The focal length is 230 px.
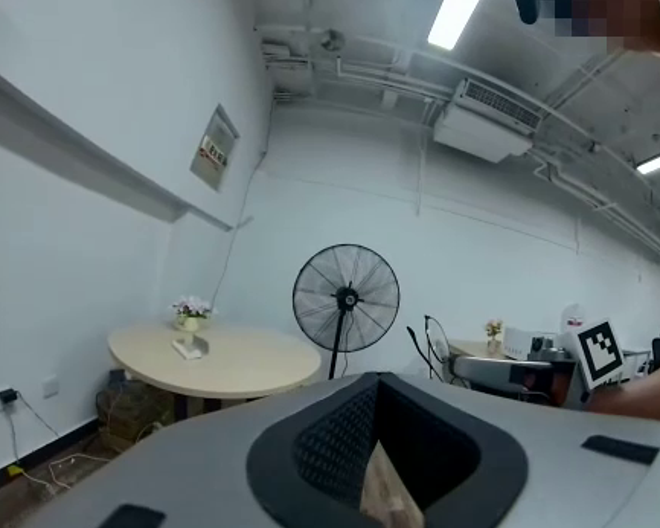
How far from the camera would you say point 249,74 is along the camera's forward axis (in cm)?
168.6

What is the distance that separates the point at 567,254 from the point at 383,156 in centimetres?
289.4

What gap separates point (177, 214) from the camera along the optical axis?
5.270 ft

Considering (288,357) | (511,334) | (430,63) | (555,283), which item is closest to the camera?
(288,357)

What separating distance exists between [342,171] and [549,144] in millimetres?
2481

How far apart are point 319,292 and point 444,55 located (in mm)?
2483

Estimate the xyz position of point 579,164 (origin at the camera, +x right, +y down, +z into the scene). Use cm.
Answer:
(311.7, -130.6, 172.8)

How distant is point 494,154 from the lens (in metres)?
2.016

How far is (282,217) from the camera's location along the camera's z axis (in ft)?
7.753

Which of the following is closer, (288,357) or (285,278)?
(288,357)

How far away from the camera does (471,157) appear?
230.8 centimetres

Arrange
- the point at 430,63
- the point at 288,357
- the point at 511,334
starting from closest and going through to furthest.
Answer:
1. the point at 288,357
2. the point at 511,334
3. the point at 430,63

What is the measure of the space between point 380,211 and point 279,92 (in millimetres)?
1782

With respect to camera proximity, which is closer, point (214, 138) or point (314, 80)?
point (214, 138)

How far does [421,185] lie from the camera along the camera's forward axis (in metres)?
2.315

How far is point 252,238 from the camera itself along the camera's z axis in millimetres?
2356

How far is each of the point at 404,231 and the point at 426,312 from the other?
884mm

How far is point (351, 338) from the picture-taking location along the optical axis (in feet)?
5.552

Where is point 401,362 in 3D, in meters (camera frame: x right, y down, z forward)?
(0.711, 1.029, 2.194)

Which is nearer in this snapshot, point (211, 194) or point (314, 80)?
point (211, 194)

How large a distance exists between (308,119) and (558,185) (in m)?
3.136

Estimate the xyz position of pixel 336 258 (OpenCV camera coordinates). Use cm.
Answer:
(4.2, -3.8, 165.3)

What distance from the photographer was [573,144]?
1691 millimetres
